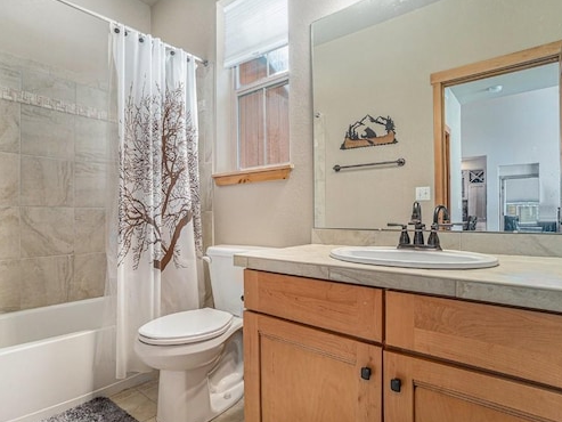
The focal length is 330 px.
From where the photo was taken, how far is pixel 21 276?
5.99ft

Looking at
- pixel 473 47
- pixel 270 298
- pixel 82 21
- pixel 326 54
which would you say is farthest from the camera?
pixel 82 21

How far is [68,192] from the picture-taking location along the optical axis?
2052 millimetres

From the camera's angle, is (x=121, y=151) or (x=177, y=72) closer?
(x=121, y=151)

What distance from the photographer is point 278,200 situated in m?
1.93

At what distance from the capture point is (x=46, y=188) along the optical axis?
76.7 inches

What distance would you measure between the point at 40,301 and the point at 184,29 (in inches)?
83.6

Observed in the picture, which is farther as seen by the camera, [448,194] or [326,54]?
[326,54]

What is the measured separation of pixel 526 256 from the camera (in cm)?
128

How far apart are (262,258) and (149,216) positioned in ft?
2.75

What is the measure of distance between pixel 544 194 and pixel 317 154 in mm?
925

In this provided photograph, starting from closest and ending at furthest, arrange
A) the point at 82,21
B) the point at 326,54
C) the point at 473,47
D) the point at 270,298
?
the point at 270,298, the point at 473,47, the point at 326,54, the point at 82,21

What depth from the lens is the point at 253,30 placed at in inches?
82.5

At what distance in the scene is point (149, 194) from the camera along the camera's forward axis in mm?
1722

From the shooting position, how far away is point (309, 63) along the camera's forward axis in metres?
1.82

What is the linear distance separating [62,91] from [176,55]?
0.81 meters

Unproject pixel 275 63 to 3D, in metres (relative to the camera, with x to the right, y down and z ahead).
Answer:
(-0.05, -0.93, 2.12)

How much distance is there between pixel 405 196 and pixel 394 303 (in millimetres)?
706

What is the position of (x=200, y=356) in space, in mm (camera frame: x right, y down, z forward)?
(-366, 651, 1424)

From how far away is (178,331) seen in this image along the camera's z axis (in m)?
1.45

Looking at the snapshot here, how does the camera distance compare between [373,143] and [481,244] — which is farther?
[373,143]

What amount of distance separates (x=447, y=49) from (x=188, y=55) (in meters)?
1.42

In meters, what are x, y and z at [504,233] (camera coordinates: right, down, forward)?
(0.83, 0.09, 1.33)
